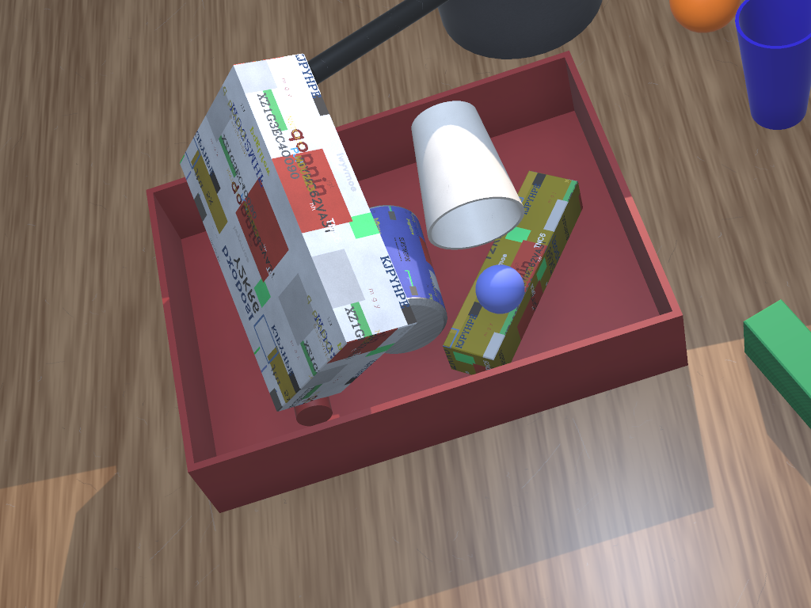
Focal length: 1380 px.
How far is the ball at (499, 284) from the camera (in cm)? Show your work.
Actual size ≈ 3.9 cm
Endpoints: (499, 264), (499, 313)
Size in pixels = 313 − 264 = 49 px
Distance from the camera = focal length × actual size / size in pixels = 1380 × 3.9 / 49 = 109.8 cm
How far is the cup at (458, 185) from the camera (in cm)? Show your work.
Actual size ≈ 12.3 cm
Endpoints: (423, 111), (485, 243)
Size in pixels = √((485 − 423)² + (243 − 111)²) = 146 px
Distance from the camera = focal length × actual size / size in pixels = 1380 × 12.3 / 146 = 116.3 cm
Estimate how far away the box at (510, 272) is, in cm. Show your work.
Actual size ≈ 5.6 cm
Endpoints: (485, 260), (544, 289)
Size in pixels = √((544 − 485)² + (289 − 260)²) = 66 px
Distance from the camera = focal length × actual size / size in pixels = 1380 × 5.6 / 66 = 117.1 cm
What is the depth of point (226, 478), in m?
1.091
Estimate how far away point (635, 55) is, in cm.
130.6
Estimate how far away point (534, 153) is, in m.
1.263
